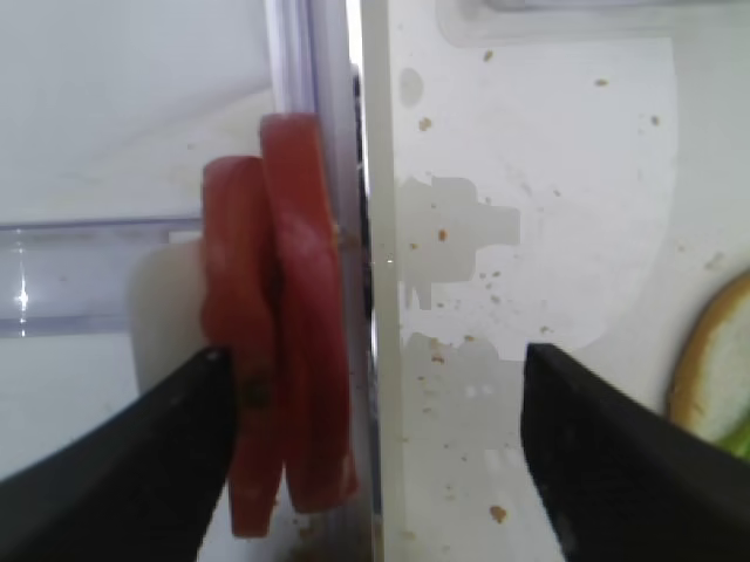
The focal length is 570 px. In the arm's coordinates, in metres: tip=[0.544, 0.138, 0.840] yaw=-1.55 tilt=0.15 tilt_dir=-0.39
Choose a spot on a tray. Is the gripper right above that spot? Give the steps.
Tray: pixel (527, 234)
Going straight down, the gripper lands at: (366, 301)
Gap right in the picture ~ 0.048 m
Gap up in the picture ~ 0.021 m
Picture right, in the arm's axes = (cos(yaw), sin(yaw)) = (cos(-1.55), sin(-1.55)) = (0.021, -1.000)
Picture up, in the arm's axes = (-sin(yaw), cos(yaw)) = (1.000, 0.021)
Move = gap right * picture right + gap up * picture up = 0.048 * (0.021, -1.000) + 0.021 * (1.000, 0.021) = (0.022, -0.048) m
New position = tip + move = (0.544, 0.138) + (0.022, -0.048) = (0.566, 0.090) m
Length of the move = sqrt(0.022**2 + (-0.048)**2) = 0.053 m
Lined up (within 0.02 m)? 0.053 >= 0.02, so no
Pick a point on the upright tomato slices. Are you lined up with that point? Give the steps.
Upright tomato slices: pixel (283, 317)
Going straight down, the gripper lands at: (366, 301)
Gap right in the picture ~ -0.020 m
Gap up in the picture ~ 0.015 m (measured in the arm's xy plane; from this camera angle, the point appears below the landing spot)
Picture right, in the arm's axes = (cos(yaw), sin(yaw)) = (cos(-1.55), sin(-1.55)) = (0.021, -1.000)
Picture up, in the arm's axes = (-sin(yaw), cos(yaw)) = (1.000, 0.021)
Move = gap right * picture right + gap up * picture up = -0.020 * (0.021, -1.000) + 0.015 * (1.000, 0.021) = (0.015, 0.020) m
New position = tip + move = (0.544, 0.138) + (0.015, 0.020) = (0.559, 0.158) m
Length of the move = sqrt(0.015**2 + 0.020**2) = 0.025 m
Lined up (within 0.02 m)? 0.025 >= 0.02, so no
